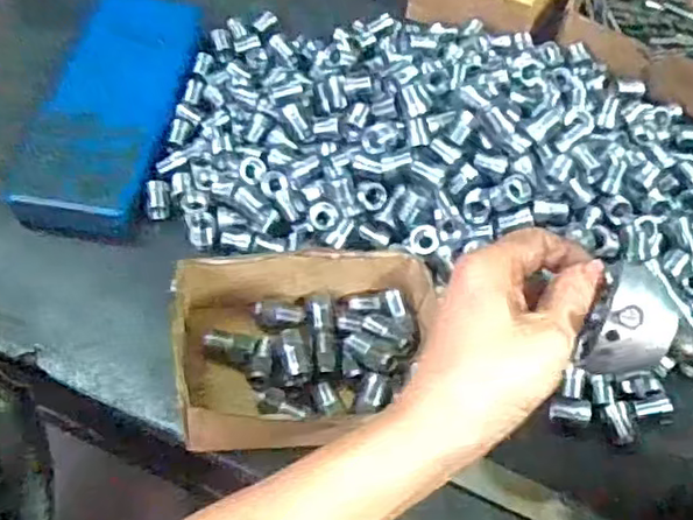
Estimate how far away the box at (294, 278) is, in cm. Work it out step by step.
Endpoints: (171, 310), (435, 310)
Physical span ≈ 17.2 cm
Apparent span = 435 - 171 = 264 px
Focal length ≈ 750 px
Depth = focal length * physical span / apparent span = 750 * 17.2 / 264 = 48.9 cm
